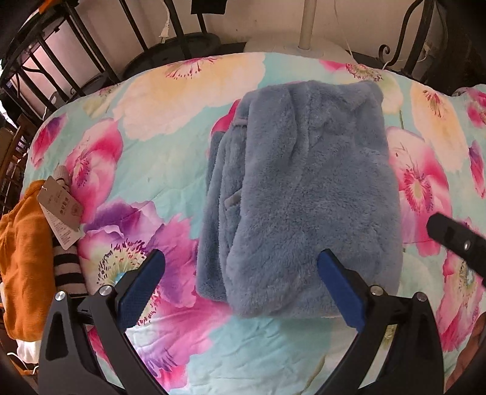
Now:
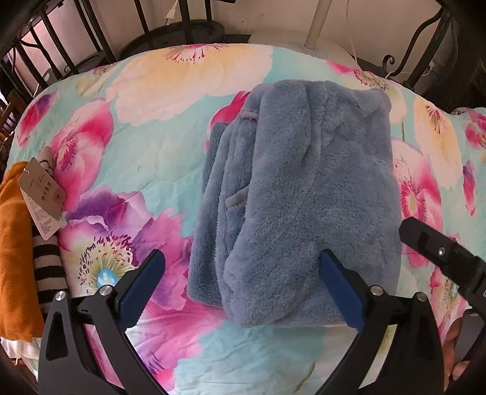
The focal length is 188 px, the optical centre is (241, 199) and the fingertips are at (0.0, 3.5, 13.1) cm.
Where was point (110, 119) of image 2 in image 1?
[119, 137]
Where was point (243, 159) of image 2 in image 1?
[237, 163]
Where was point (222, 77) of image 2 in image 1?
[219, 88]
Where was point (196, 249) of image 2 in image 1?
[202, 249]
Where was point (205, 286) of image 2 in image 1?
[212, 282]
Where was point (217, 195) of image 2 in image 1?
[217, 198]
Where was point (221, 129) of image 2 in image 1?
[219, 137]
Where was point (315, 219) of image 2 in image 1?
[305, 212]
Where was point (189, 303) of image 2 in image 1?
[199, 300]
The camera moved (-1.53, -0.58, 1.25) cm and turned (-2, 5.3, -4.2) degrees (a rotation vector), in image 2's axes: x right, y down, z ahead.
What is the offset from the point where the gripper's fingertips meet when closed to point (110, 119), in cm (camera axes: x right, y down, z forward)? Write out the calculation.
Same point in image 1: (119, 137)
Lens distortion: too large to triangulate
Depth ≈ 19.6 cm
Right of the camera ≈ -18.2 cm
Down from the camera ≈ -11.1 cm
From the fingertips = (right, down, depth) - fingertips = (-18.2, -11.1, 19.6) - (0.0, 3.5, 13.1) = (-18.2, -14.6, 6.5) cm
Would closing now pinch that exact spot? no
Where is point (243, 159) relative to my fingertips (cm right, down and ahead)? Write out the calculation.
Same point in image 1: (237, 163)
Lens distortion: small
Without the rotation = (237, 163) rotated by (2, -5.3, 4.2) degrees = (222, 155)
Disparity in x = 222 - 243 = -21 px
Pixels from centre = 222 - 241 = -19 px
Depth = (focal length × move right - pixels from centre × move ahead) / disparity = (188 × (-1.53) - (-19) × 1.25) / (-21) = (-287.64 - (-23.75)) / (-21) = -263.89 / (-21) = 12.6 cm
Right of the camera = (x - centre x) × depth / focal length = (243 - 241) × 12.6 / 188 = 0.1 cm
Down from the camera = (y - centre y) × depth / focal length = (159 - 199) × 12.6 / 188 = -2.7 cm
From the fingertips = (right, down, depth) - fingertips = (0.1, -2.7, 12.6) - (0.0, 3.5, 13.1) = (0.1, -6.2, -0.5) cm
Would closing now pinch that exact spot? no
